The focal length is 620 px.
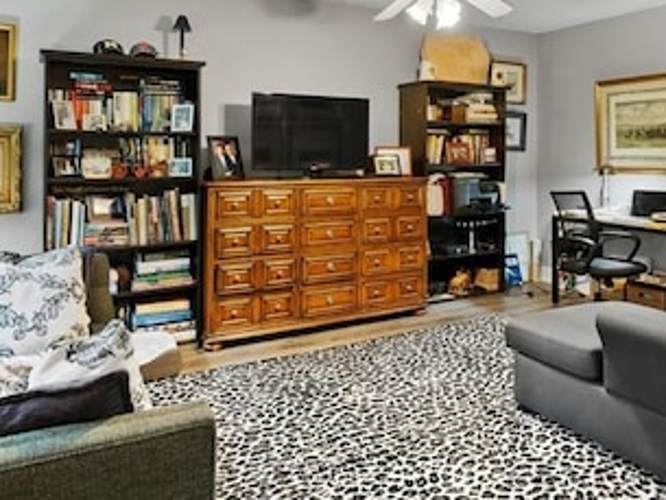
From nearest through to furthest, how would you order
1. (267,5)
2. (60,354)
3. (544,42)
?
(60,354) < (267,5) < (544,42)

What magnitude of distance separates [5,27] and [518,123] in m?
4.24

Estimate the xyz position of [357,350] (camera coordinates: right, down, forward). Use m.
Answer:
(0.17, 0.60, 3.96)

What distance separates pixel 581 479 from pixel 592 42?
4.09 m

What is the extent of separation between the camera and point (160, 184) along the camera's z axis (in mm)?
4257

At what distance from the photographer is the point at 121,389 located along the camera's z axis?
4.12ft

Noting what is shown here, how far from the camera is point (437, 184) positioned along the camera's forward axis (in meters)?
5.05

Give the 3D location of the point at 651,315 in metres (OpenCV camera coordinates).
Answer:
(1.21, 0.24, 2.31)

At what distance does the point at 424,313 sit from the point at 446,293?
473 millimetres

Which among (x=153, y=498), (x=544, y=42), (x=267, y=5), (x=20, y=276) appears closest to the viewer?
(x=153, y=498)

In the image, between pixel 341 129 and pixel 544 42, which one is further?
pixel 544 42

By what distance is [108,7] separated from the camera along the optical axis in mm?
4033

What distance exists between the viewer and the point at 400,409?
3.05 meters

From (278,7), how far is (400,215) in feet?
6.03

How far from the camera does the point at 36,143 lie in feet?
13.0

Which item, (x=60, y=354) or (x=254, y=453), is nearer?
(x=60, y=354)

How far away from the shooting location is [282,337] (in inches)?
171

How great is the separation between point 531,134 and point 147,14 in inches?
143

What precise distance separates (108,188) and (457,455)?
275 cm

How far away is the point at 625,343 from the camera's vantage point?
228cm

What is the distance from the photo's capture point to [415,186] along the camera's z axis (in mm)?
4685

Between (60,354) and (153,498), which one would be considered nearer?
(153,498)

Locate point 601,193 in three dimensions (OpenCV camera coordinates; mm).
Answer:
(2359, -506, 5211)
